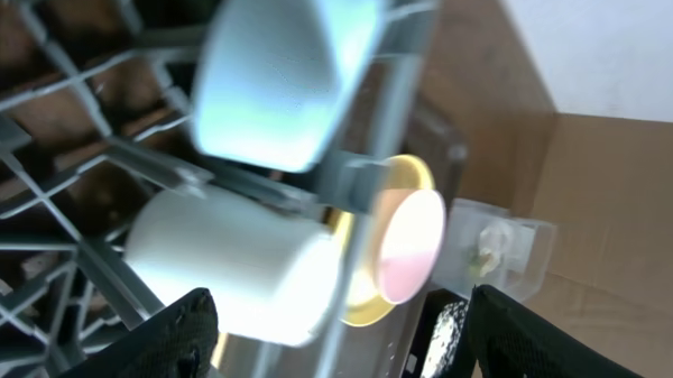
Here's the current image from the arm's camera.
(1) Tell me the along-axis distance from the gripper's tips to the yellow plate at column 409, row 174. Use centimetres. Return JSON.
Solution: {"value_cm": 29.7}
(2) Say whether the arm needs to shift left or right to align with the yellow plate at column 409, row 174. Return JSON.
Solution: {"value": "right"}
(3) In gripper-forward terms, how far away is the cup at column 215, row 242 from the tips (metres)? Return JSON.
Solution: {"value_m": 0.065}
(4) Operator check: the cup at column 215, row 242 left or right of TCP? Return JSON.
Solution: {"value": "left"}
